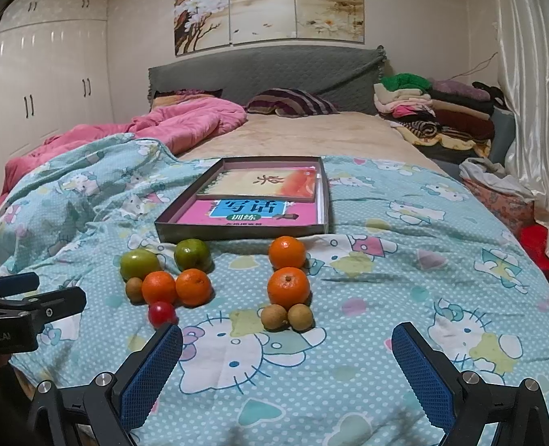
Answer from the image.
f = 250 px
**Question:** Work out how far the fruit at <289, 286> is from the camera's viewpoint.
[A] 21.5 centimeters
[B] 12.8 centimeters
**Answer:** A

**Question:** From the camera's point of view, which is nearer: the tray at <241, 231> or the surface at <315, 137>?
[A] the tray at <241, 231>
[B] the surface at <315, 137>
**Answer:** A

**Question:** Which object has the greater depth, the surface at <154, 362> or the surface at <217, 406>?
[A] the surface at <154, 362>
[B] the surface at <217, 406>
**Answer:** B

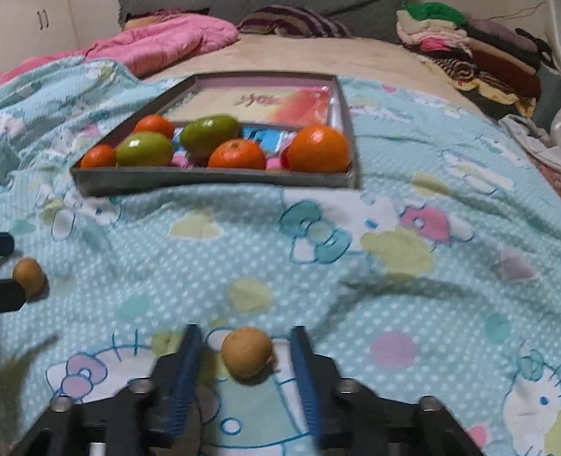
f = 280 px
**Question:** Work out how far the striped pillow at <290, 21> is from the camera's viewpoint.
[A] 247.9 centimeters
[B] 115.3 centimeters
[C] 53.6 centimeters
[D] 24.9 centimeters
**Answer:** B

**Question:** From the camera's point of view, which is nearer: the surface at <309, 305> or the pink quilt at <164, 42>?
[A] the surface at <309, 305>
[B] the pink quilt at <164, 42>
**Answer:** A

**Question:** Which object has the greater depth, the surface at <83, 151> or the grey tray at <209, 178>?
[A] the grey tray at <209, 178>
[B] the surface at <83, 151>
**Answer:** B

